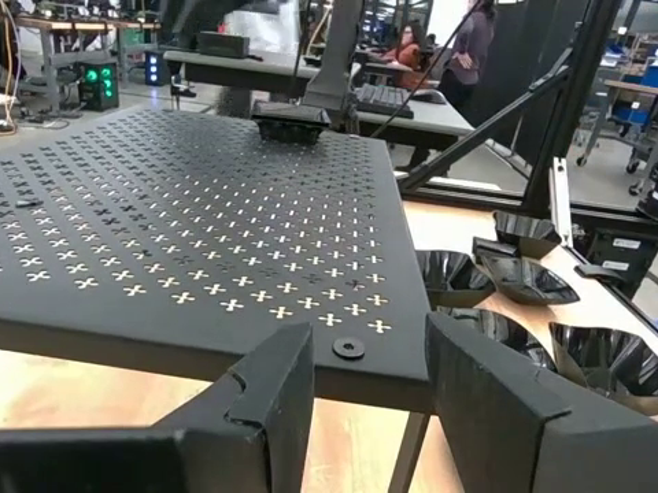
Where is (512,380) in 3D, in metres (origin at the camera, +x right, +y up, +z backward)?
(0.029, -0.021, -0.069)

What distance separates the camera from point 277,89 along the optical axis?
119.0 centimetres

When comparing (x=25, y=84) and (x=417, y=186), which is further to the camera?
(x=25, y=84)

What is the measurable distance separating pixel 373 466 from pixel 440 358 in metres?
0.230

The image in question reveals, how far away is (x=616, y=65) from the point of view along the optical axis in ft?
16.277

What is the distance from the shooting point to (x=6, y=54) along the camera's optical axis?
12.890 feet

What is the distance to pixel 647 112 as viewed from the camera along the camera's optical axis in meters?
4.588

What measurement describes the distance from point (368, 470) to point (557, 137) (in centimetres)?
64.1

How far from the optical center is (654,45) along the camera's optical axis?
15.940ft

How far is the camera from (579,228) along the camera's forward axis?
2.629 feet

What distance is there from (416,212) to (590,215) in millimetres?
320

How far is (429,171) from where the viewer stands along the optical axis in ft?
2.749

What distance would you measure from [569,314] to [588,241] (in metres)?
0.377

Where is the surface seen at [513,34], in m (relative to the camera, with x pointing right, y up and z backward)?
(1.473, 1.692, -3.553)

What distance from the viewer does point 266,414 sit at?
0.200ft

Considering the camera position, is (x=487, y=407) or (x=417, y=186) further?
(x=417, y=186)

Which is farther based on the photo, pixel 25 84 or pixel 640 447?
pixel 25 84

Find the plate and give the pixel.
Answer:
(291, 126)
